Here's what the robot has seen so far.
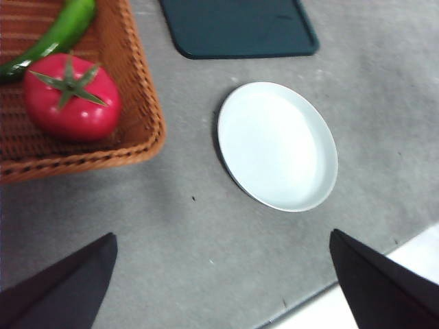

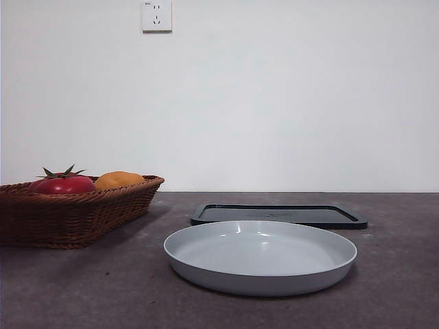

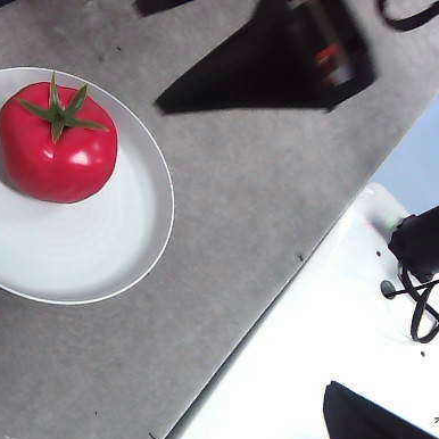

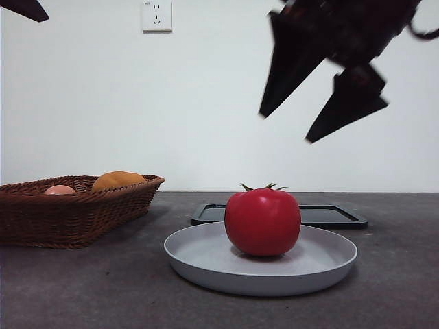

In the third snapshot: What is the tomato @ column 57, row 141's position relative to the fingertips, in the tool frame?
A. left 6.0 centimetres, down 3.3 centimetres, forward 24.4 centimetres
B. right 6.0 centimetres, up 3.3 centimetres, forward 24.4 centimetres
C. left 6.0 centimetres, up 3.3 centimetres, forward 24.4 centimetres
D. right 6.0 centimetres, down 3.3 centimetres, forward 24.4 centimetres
C.
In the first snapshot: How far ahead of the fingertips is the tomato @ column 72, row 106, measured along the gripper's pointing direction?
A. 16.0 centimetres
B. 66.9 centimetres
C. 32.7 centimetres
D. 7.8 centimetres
A.
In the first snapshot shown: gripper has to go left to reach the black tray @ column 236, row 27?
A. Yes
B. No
B.
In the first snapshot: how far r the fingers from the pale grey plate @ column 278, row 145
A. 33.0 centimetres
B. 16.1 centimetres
A.
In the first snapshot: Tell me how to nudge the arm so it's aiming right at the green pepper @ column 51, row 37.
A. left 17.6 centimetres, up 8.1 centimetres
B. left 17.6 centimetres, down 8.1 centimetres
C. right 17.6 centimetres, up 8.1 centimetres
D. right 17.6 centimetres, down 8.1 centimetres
A.
